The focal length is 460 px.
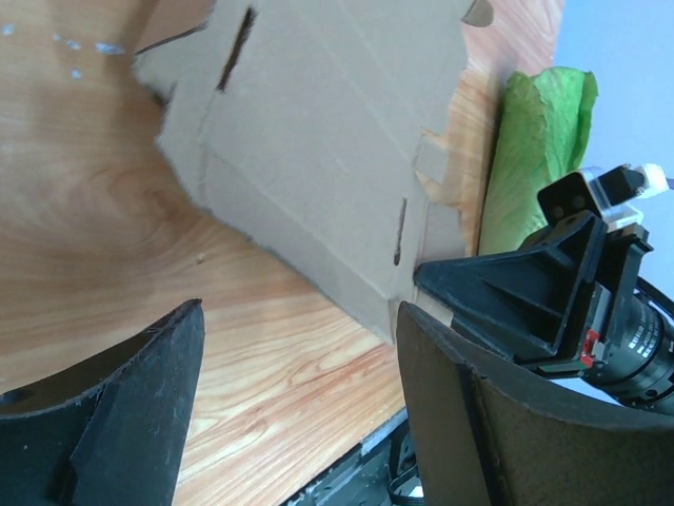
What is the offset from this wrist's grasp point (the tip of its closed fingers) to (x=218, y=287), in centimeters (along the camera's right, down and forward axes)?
(-3.5, -0.5, 3.1)

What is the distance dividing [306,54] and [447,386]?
0.14 metres

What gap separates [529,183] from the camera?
0.41 metres

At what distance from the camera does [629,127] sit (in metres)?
0.59

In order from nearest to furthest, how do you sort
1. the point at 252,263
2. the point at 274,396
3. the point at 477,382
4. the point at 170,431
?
the point at 477,382
the point at 170,431
the point at 252,263
the point at 274,396

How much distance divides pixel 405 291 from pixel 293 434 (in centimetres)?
9.9

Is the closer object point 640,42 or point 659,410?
point 659,410

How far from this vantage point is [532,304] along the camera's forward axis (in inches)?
10.04

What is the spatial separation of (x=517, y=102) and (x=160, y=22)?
0.34 meters

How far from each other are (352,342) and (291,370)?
2.33 inches

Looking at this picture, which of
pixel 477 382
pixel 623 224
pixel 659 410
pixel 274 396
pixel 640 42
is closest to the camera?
pixel 477 382

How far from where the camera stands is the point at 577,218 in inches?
11.19

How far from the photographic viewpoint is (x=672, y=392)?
0.884 feet

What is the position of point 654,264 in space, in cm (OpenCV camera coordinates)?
(39.6, 1.4, 59.5)

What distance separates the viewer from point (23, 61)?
10.9cm

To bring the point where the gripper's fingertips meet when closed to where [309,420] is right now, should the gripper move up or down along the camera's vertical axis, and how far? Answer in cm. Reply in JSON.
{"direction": "down", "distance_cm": 7.6}

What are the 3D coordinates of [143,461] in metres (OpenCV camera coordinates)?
(-0.040, 0.043, 0.090)

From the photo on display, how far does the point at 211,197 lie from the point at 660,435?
0.12m

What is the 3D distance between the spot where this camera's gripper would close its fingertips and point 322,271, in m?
0.04

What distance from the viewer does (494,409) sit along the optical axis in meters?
0.08

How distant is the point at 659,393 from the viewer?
0.896ft

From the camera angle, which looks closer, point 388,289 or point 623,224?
point 388,289

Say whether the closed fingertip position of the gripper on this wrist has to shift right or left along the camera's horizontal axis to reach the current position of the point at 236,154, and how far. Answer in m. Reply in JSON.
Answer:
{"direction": "left", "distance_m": 0.021}

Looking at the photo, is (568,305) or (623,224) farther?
(623,224)

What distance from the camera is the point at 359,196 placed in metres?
0.21

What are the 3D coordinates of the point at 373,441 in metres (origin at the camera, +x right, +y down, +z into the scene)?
(0.026, 0.137, 0.333)

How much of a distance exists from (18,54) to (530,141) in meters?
0.39
